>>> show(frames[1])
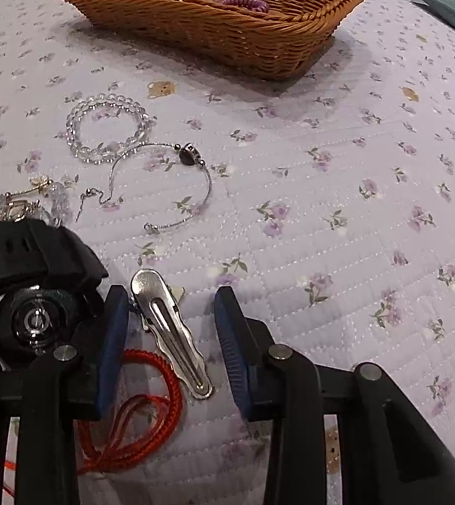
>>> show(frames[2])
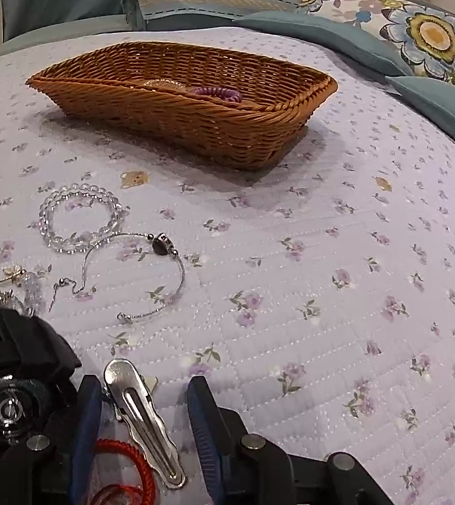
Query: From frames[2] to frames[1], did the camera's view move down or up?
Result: Down
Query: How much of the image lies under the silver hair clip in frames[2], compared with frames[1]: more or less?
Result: Less
